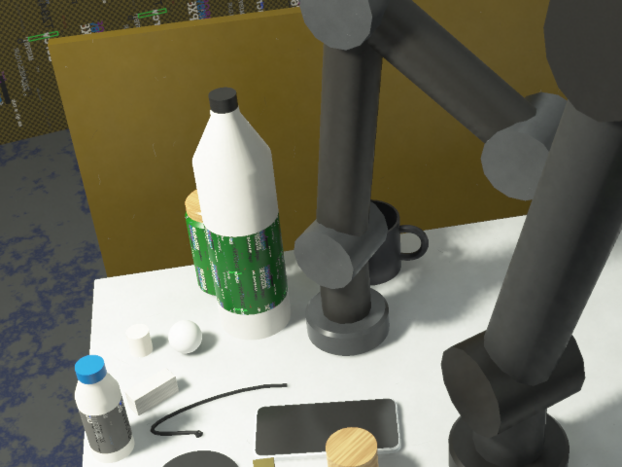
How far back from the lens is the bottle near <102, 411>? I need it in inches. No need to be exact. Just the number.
40
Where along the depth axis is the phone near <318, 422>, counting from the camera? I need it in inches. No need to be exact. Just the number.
42
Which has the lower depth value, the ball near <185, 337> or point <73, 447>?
ball near <185, 337>
